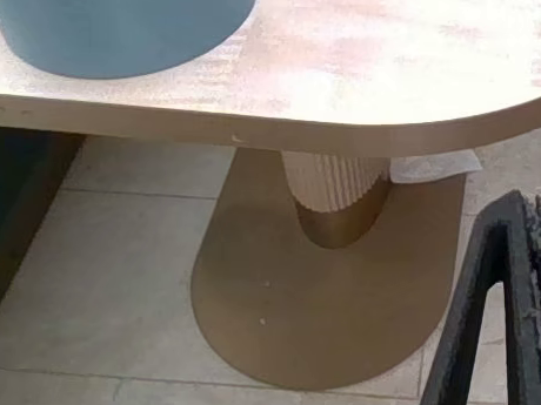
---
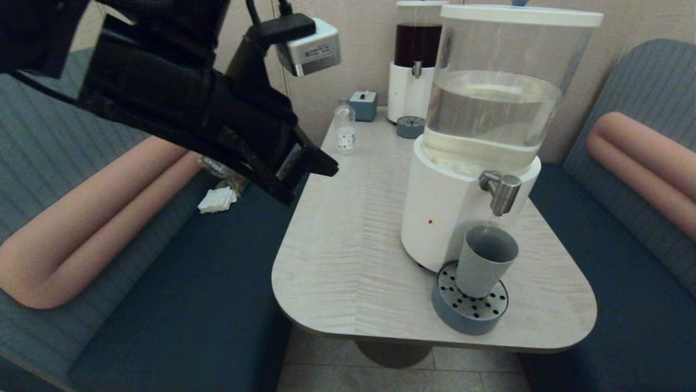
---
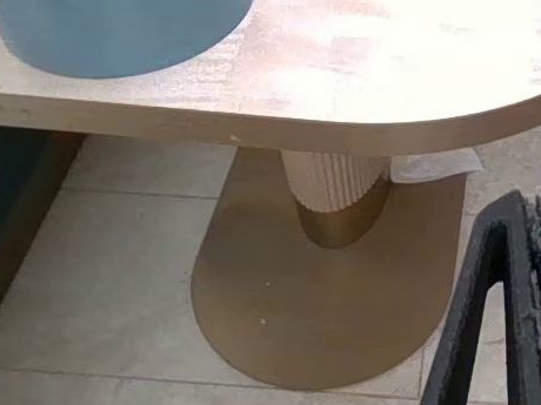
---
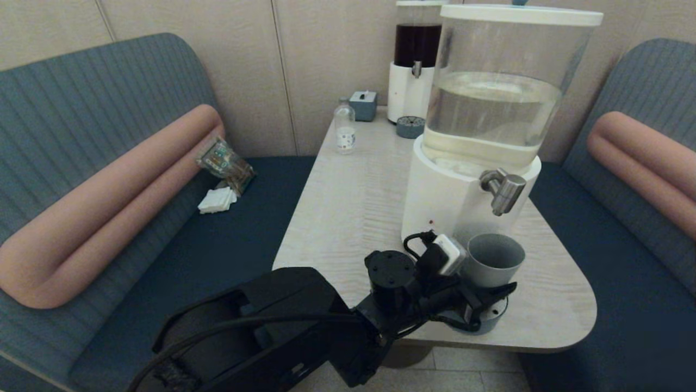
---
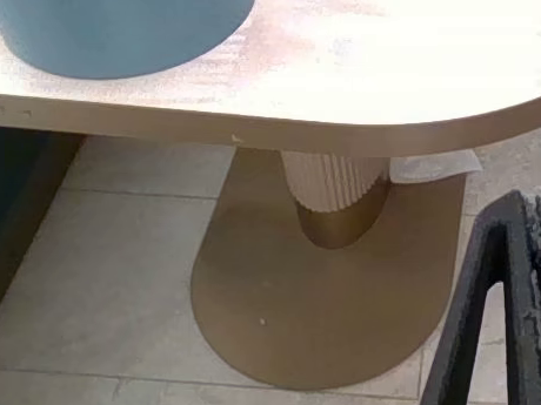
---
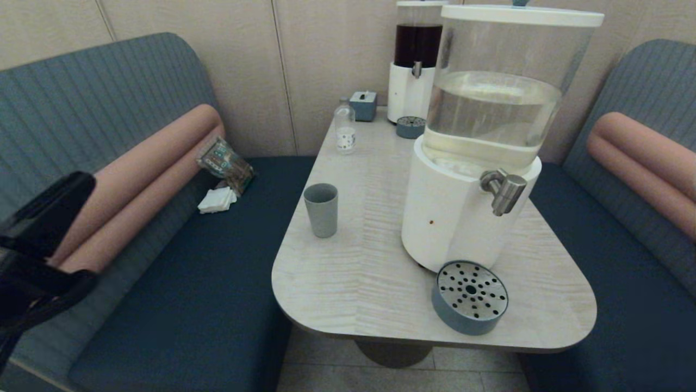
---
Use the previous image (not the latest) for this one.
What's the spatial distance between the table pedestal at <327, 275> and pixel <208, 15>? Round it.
~32 inches
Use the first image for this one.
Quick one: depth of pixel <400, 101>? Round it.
~13 inches
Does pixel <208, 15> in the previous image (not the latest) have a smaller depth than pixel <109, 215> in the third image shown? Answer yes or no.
Yes
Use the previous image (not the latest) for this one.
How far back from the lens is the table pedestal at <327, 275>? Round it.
~44 inches
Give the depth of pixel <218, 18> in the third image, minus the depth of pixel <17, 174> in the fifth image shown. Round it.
-33 inches
